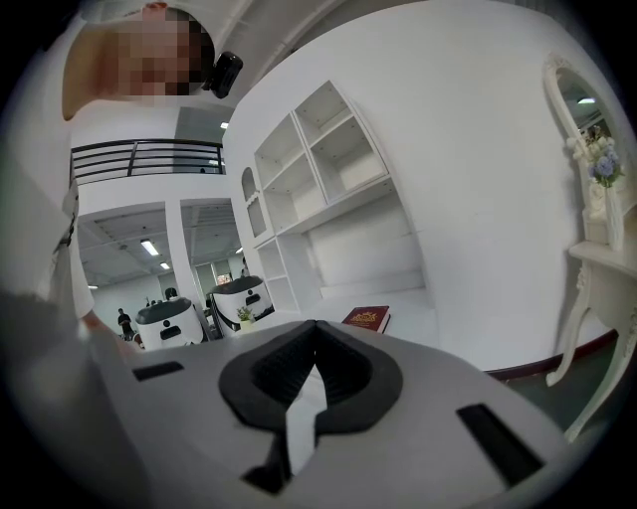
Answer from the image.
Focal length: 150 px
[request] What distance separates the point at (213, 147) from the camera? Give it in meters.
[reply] About 2.249 meters.
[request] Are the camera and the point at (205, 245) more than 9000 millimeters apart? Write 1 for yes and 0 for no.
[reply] 0
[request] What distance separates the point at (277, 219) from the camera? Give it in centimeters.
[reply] Approximately 93.8 centimeters.
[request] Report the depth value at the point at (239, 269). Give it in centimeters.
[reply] 649.5 centimeters from the camera.
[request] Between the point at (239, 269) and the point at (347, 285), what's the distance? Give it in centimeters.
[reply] I'd say 680.6 centimeters.
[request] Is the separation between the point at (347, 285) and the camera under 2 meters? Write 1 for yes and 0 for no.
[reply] 1
